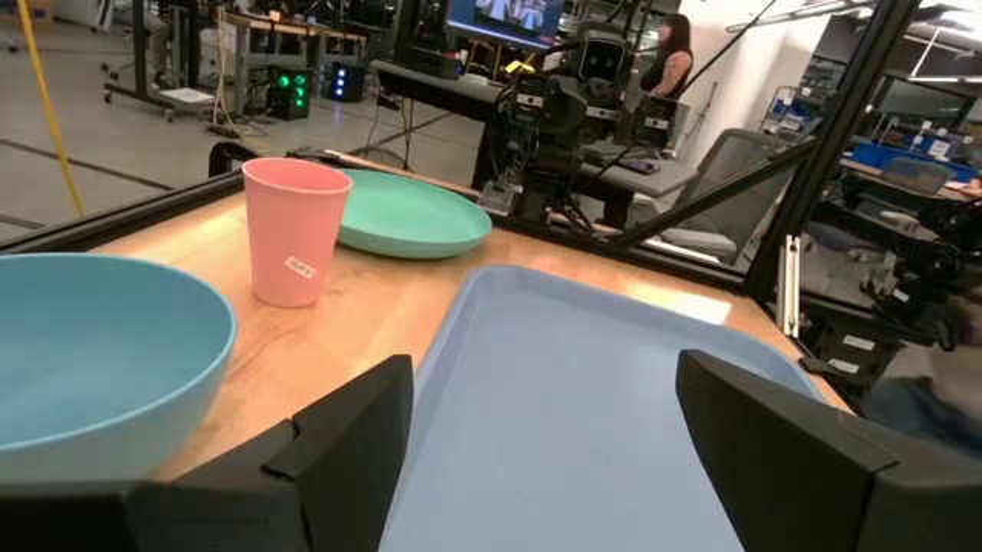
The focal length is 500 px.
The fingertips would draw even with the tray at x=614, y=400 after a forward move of 26cm.
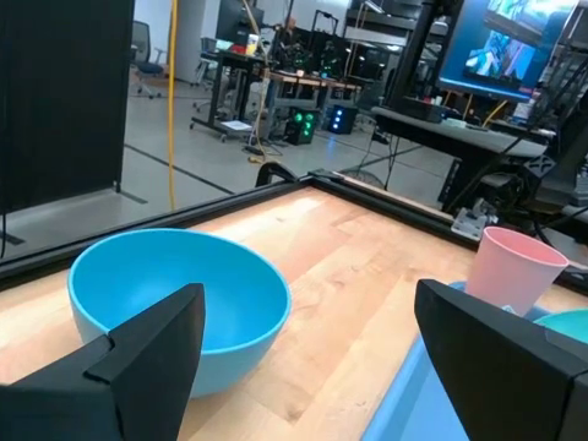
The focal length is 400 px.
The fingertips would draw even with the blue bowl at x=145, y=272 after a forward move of 20cm.
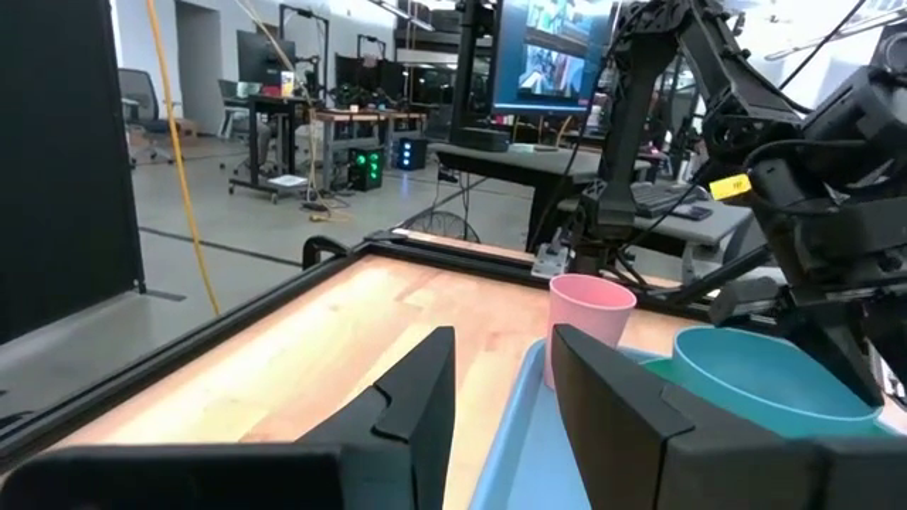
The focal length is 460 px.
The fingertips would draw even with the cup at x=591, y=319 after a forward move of 28cm.
